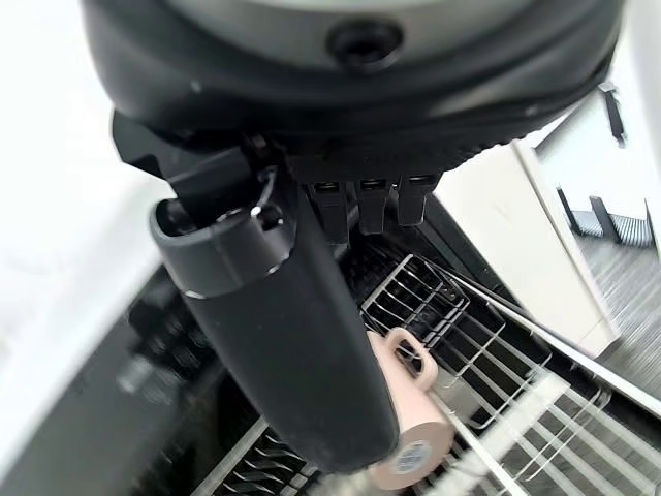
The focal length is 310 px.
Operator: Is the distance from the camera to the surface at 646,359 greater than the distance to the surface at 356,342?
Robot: Yes
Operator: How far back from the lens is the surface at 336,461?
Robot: About 8.3 cm
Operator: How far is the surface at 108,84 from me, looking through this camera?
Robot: About 4.9 cm
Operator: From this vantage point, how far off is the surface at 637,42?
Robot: About 27.6 cm
